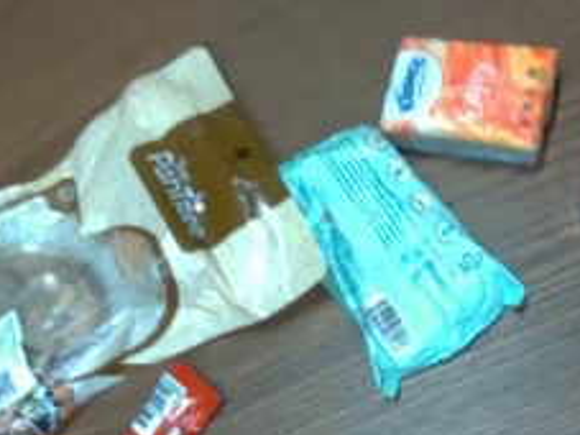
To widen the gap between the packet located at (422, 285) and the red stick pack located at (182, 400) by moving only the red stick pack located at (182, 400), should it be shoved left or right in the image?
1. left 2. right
1.
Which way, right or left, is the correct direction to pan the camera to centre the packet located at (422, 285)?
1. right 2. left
1.
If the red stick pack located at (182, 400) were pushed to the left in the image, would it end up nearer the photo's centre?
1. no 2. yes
1.
